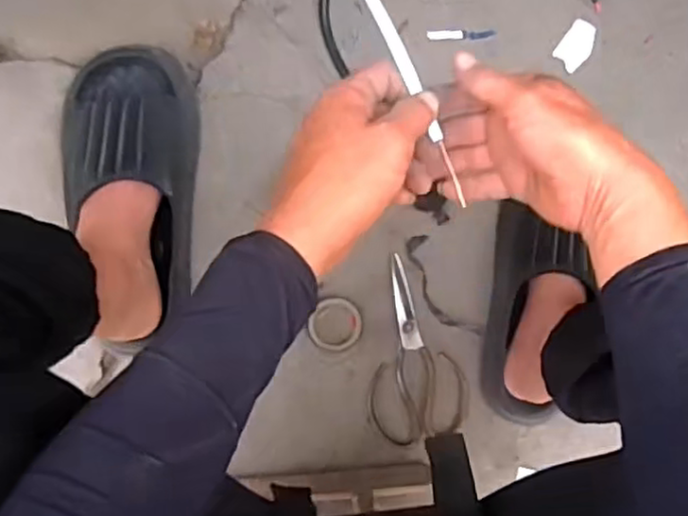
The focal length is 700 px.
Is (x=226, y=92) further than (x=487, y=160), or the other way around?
(x=226, y=92)

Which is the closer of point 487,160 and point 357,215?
point 357,215

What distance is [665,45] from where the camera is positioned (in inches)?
30.98

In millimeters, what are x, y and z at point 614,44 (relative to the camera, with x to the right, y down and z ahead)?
(313, -244, 798)

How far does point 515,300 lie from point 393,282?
0.13 metres

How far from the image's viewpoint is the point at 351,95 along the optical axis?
1.359 feet

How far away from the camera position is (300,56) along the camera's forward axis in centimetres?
75.2

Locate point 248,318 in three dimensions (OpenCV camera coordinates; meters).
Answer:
(-0.047, 0.030, 0.350)

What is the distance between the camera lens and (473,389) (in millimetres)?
747

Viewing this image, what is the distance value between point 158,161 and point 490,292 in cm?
36.1

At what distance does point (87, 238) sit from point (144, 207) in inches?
2.62

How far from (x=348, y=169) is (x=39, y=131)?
466 mm

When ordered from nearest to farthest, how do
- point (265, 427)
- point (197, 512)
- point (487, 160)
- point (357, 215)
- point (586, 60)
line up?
point (197, 512)
point (357, 215)
point (487, 160)
point (265, 427)
point (586, 60)

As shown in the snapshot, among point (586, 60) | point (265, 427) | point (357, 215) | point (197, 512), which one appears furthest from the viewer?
point (586, 60)

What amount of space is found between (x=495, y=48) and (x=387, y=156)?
1.438 feet

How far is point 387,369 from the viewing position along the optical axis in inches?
29.08

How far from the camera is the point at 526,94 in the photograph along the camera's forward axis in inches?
15.95

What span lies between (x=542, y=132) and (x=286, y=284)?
0.560 ft

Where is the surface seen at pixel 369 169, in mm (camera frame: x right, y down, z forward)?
(15, -48, 390)

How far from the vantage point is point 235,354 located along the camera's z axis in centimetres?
34.7

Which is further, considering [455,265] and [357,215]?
[455,265]

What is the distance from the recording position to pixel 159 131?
0.67 meters

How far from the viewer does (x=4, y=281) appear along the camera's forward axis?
16.93 inches
